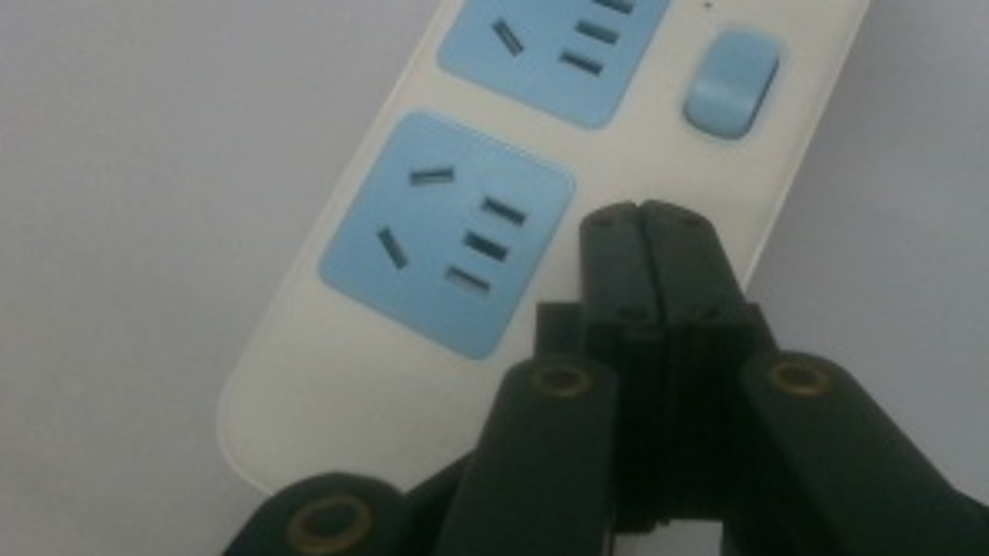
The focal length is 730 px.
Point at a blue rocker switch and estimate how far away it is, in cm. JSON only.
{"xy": [734, 81], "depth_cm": 12.2}
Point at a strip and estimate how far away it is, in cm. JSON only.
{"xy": [371, 364], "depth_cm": 11.7}
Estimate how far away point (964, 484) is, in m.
0.152
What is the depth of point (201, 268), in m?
0.151
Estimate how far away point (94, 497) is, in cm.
14.2
